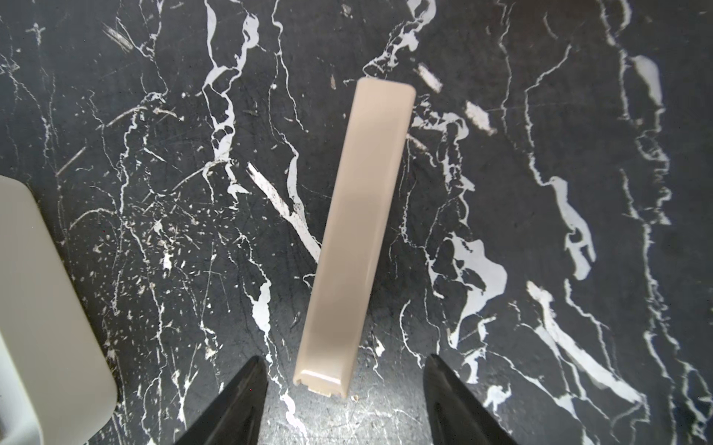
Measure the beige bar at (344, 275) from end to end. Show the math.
Physical size ≈ 13.5 cm
Endpoints: (319, 393), (388, 81)
Size in pixels = √((388 - 319)² + (393 - 81)²) = 320 px
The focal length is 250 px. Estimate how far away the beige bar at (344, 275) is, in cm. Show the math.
Depth = focal length × physical size / size in pixels = 250 × 13.5 / 320 = 10.5 cm
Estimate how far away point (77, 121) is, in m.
0.171
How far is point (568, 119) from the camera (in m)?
0.135
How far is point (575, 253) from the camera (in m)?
0.131
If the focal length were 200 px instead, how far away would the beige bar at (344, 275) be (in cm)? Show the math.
Depth = focal length × physical size / size in pixels = 200 × 13.5 / 320 = 8.4 cm
